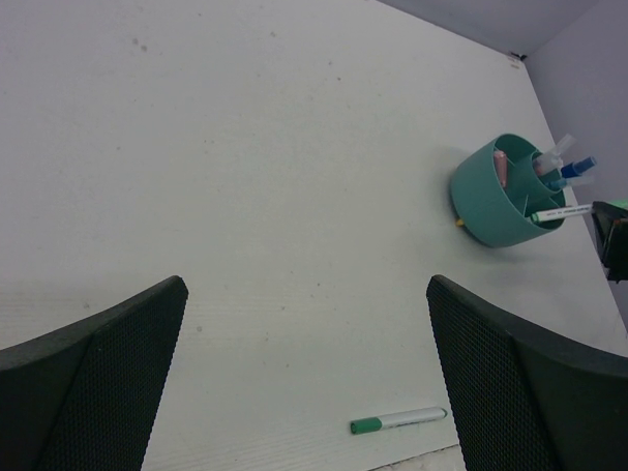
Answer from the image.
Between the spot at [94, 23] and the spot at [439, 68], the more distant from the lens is the spot at [439, 68].
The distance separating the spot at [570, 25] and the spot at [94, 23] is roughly 92.8 cm.
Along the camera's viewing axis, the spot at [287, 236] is 44.0 cm out.
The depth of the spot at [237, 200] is 42.8 cm.
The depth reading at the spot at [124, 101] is 41.0 cm.
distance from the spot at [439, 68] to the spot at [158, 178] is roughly 54.8 cm
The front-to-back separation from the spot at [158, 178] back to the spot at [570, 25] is 46.1 cm.
